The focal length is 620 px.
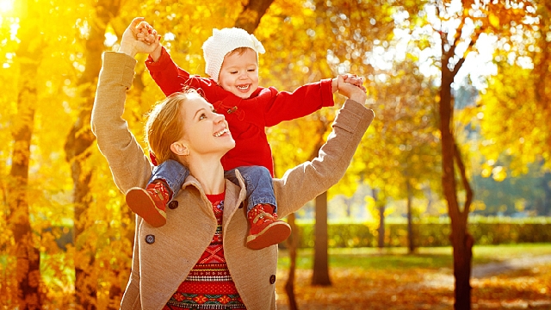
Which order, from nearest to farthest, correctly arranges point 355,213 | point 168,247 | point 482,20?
point 168,247 → point 482,20 → point 355,213

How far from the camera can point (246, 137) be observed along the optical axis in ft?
8.57

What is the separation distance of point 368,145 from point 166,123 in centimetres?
1241

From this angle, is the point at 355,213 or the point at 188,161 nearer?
the point at 188,161

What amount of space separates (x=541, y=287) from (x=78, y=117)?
11056 mm

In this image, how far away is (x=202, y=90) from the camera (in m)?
2.69

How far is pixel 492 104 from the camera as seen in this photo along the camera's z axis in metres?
14.8

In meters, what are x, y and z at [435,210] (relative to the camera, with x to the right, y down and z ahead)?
(11.72, 4.08, 45.25)

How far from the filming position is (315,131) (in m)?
12.1

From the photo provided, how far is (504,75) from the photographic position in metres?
11.4

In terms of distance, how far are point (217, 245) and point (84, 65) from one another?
5.72 metres

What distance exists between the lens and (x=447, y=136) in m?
7.91

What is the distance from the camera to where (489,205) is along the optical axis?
52500mm

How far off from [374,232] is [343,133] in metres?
26.1

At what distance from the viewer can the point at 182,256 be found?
89.1 inches

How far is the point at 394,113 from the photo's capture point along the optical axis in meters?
14.2

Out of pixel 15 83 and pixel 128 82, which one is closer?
pixel 128 82

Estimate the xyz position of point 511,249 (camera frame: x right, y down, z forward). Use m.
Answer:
(10.15, 4.05, 26.48)

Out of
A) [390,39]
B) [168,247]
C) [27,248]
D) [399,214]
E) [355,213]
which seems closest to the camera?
[168,247]

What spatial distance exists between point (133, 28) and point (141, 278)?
935 mm

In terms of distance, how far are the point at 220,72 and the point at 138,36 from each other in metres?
0.52

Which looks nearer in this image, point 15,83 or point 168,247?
point 168,247

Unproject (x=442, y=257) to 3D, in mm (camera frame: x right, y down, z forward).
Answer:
(5845, 3610, 21625)
